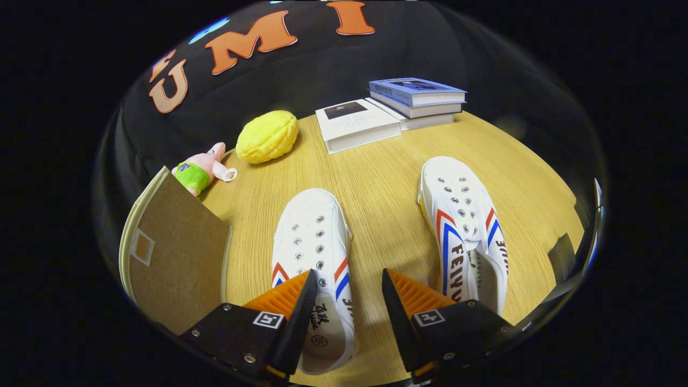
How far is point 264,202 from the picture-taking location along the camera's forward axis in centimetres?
28.0

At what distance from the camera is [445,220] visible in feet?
0.474

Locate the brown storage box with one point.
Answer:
[178,257]

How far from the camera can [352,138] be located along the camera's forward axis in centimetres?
32.1

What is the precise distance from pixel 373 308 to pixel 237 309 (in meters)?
0.128

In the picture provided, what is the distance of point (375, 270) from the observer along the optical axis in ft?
0.558

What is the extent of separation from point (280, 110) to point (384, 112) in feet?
0.826

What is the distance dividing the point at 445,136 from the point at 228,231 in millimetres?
463

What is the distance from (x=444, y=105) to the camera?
288mm

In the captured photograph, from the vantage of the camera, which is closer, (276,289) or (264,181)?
(276,289)

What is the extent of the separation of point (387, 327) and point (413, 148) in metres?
0.316

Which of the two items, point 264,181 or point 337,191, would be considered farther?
point 264,181

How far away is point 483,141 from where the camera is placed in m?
0.279

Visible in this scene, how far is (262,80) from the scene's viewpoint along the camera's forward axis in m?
0.448

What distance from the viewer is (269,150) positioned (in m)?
0.328

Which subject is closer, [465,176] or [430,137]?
[465,176]

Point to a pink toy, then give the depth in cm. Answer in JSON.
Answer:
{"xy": [204, 169], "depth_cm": 34.5}

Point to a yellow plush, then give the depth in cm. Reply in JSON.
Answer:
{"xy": [267, 136], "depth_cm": 31.1}

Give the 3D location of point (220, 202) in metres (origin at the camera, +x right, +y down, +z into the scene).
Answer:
(-0.286, 0.004, 0.316)

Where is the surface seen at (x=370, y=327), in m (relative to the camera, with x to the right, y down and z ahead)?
(0.021, 0.141, 0.128)
